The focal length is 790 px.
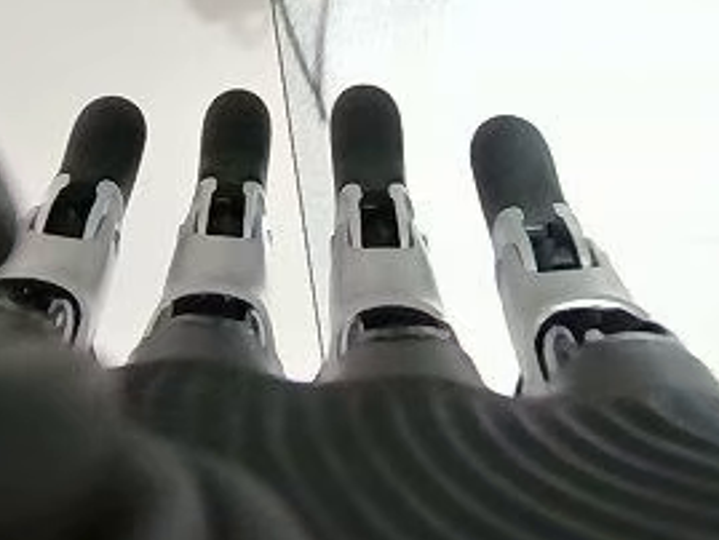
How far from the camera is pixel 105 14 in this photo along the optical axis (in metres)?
0.272

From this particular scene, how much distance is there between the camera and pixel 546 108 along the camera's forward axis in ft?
1.777

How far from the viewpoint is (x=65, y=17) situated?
0.247 meters

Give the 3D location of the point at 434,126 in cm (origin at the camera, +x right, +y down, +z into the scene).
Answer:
(5.2, -9.9, 55.2)

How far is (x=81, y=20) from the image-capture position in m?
0.256

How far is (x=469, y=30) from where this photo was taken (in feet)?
1.743

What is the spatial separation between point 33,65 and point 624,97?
0.411 metres

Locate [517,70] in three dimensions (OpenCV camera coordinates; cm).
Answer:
(10.5, -13.3, 53.6)

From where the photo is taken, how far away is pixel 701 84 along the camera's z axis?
0.527m

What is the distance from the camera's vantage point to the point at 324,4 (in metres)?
0.533

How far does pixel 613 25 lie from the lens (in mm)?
522

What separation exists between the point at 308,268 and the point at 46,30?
316 mm

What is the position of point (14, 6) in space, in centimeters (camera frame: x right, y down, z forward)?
(-10.3, -7.8, 21.9)

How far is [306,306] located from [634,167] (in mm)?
233

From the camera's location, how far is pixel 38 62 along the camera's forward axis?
0.233m
